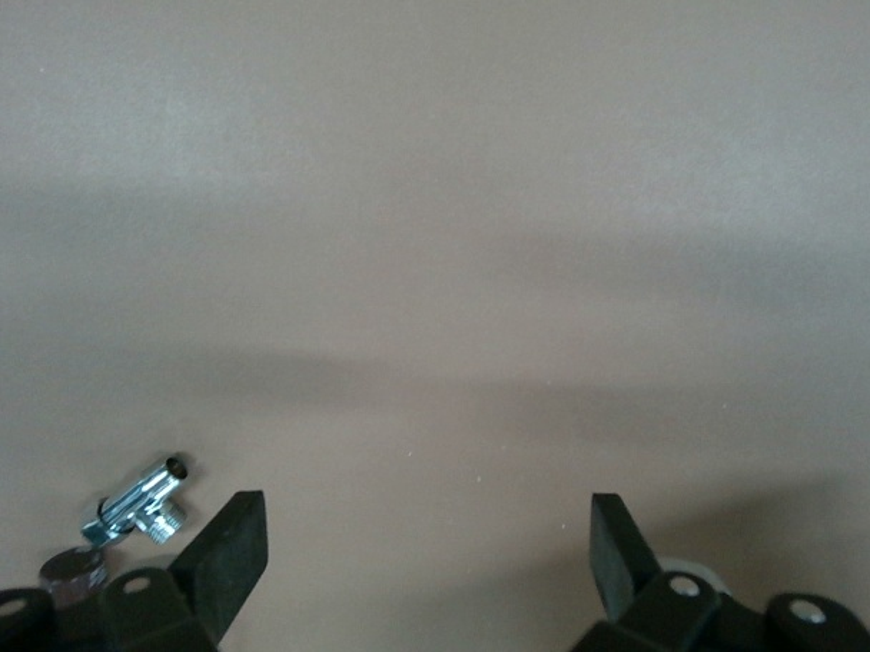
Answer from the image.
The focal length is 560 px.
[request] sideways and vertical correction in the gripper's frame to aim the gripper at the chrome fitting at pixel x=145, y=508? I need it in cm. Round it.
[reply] left by 16 centimetres, down by 5 centimetres
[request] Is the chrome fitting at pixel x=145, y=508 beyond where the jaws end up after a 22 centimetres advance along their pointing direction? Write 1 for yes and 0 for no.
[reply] 0
